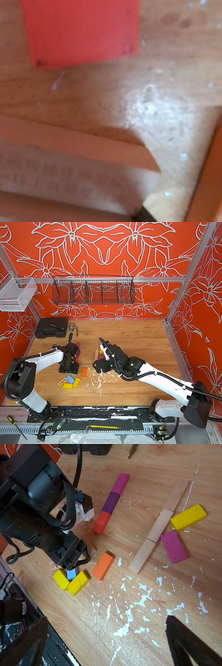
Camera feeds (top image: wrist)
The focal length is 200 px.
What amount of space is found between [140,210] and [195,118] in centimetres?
4.0

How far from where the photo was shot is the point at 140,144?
94mm

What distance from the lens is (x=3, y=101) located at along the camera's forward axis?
0.07m

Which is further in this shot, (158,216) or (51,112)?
(158,216)

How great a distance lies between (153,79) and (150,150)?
3.0cm

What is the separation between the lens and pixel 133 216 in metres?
0.09

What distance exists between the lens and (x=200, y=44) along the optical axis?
79mm

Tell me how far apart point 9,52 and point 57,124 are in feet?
0.11

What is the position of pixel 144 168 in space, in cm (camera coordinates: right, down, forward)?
(1.1, 1.9, 8.0)

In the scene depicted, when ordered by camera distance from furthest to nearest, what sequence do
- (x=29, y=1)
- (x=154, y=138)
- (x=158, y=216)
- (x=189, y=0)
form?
(x=158, y=216) → (x=154, y=138) → (x=189, y=0) → (x=29, y=1)

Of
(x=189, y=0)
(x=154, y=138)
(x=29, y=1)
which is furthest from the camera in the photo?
(x=154, y=138)

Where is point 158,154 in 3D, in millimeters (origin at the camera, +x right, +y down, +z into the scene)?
(18, 17, 98)

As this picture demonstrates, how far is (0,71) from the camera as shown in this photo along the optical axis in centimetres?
6.5

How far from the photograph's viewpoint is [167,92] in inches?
3.34

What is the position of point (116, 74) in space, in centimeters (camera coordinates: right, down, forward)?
(0.1, -1.3, 7.7)

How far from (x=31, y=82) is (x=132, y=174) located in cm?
4.8

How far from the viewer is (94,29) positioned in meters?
0.05

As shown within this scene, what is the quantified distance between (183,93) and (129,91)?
0.02m

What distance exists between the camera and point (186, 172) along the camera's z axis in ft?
0.35

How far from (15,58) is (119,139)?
2.07 inches

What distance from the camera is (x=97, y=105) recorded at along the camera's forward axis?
8.1 cm

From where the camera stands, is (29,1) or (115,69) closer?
(29,1)
